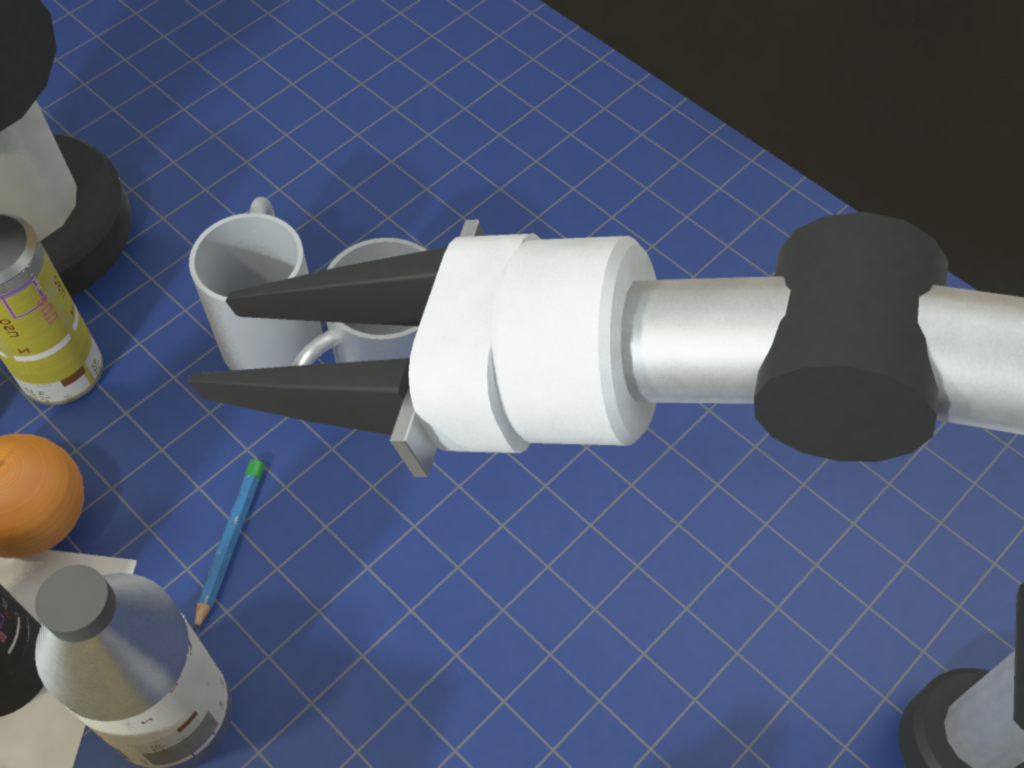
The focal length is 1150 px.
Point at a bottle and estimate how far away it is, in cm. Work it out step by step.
Pixel: (130, 667)
Edge pixels: (81, 719), (179, 610)
Apparent size = √((179 − 81)² + (719 − 610)²) = 147 px
Actual size ≈ 6.4 cm
Distance from the camera = focal length × actual size ÷ apparent size = 1150 × 6.4 ÷ 147 = 50.1 cm
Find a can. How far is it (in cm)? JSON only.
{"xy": [41, 322], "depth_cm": 66.5}
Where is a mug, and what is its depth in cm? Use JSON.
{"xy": [243, 265], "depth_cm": 73.9}
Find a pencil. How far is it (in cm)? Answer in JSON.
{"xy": [228, 540], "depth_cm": 67.8}
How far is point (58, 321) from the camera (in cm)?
67.7
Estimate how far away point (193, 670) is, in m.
0.555
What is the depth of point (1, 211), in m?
0.728
